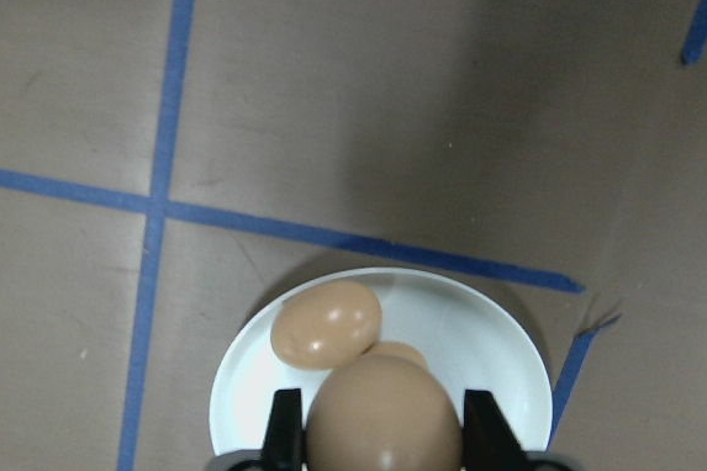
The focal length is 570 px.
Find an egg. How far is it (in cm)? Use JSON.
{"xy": [381, 435], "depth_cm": 13.6}
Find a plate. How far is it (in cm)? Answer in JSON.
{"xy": [473, 343], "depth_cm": 30.8}
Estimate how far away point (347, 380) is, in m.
0.147
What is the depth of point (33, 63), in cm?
27.8
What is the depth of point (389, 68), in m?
0.275
